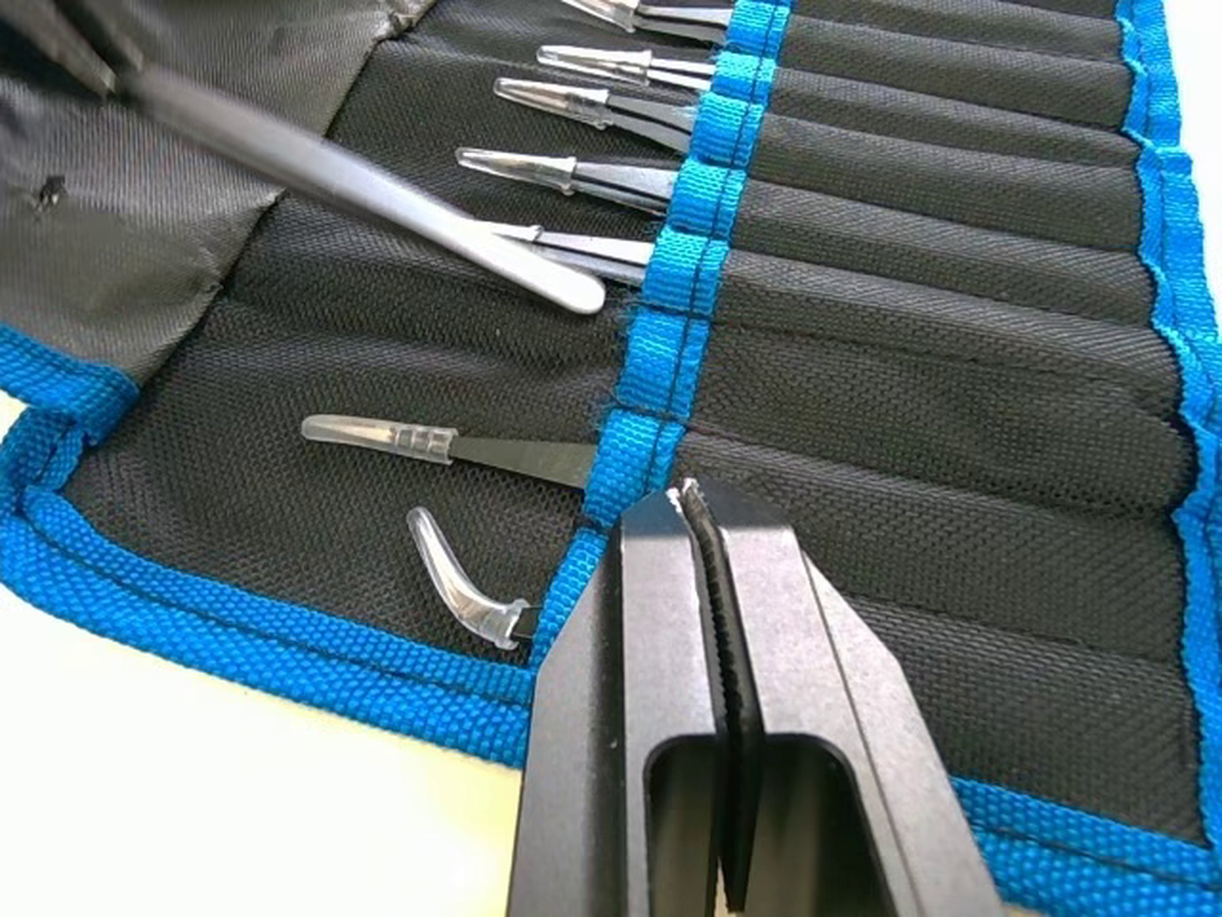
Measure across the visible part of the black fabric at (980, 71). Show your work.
Actual size: about 8.3 cm
Edges: (784, 41), (1127, 95)
Size in the image = sqrt((1127 - 784)^2 + (95 - 41)^2) = 347 px
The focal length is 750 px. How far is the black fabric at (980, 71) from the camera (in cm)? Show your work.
Depth = focal length * actual size / size in the image = 750 * 8.3 / 347 = 17.9 cm
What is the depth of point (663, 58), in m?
0.173
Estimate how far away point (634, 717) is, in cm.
5.8
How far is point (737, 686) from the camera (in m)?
0.062
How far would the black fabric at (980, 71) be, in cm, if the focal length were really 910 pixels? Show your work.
Depth = focal length * actual size / size in the image = 910 * 8.3 / 347 = 21.8 cm
